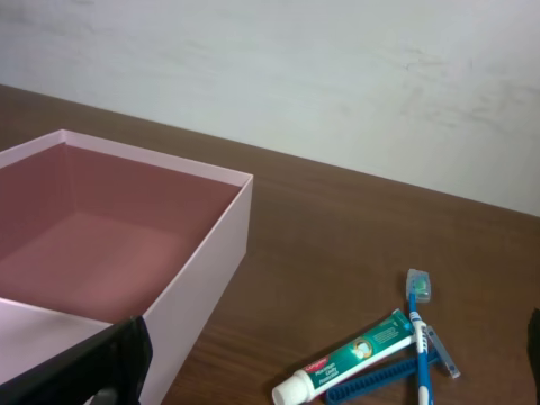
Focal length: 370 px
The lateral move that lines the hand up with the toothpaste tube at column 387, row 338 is 51 mm right.
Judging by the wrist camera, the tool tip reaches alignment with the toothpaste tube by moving down.
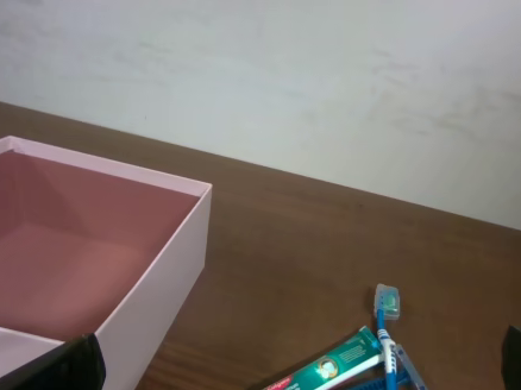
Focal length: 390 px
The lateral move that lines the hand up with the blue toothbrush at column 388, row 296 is 96 mm right.
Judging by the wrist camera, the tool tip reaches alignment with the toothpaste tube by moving down.
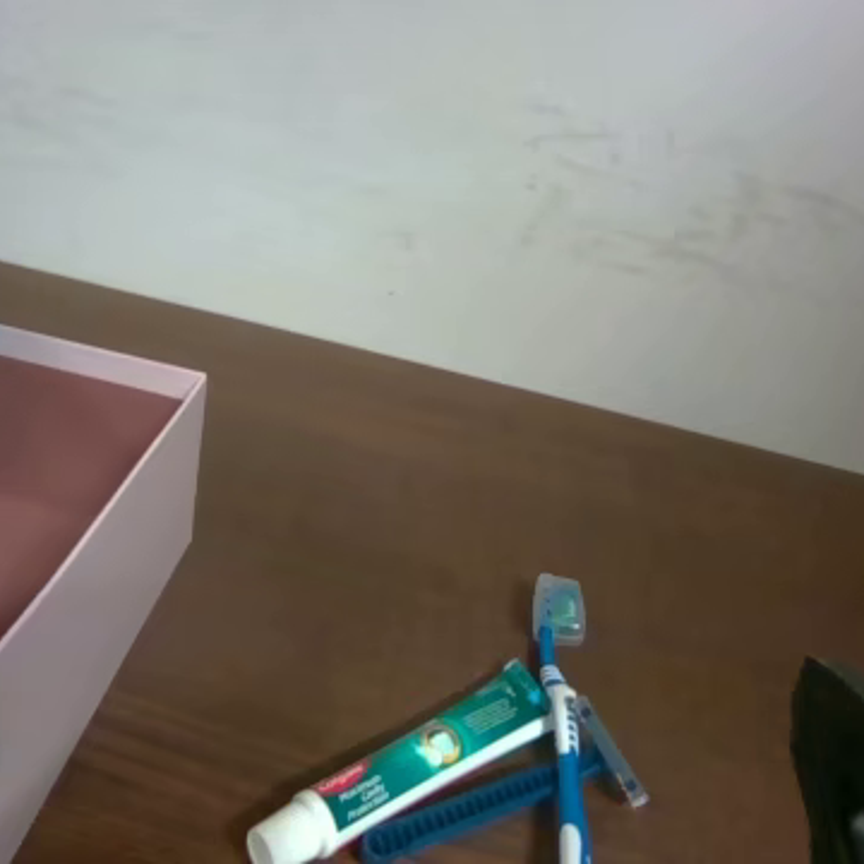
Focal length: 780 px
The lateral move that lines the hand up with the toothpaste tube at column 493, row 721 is 51 mm right.
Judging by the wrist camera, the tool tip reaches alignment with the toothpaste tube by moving down.
